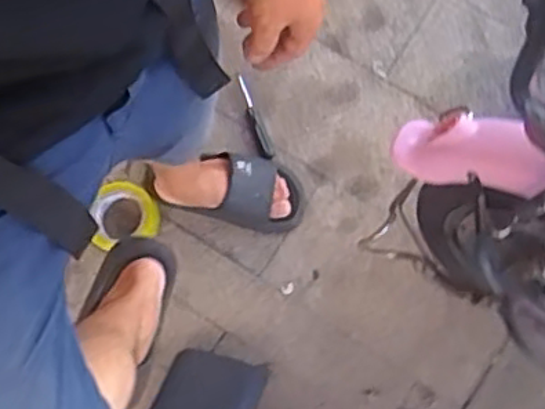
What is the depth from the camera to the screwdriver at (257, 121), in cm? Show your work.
Opposite edges: (237, 75), (269, 159)
Real size across the line of sight: about 15.4 cm
Size in pixels = sqrt((269 - 237)^2 + (159 - 75)^2) = 90 px
Focal length: about 780 px
Distance from the camera = focal length * real size / size in pixels = 780 * 15.4 / 90 = 133.5 cm
